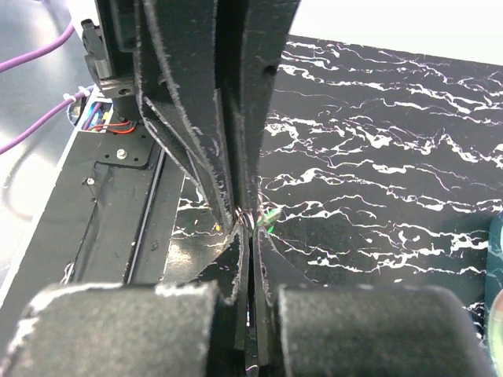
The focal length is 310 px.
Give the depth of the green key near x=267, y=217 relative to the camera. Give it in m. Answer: 0.409m
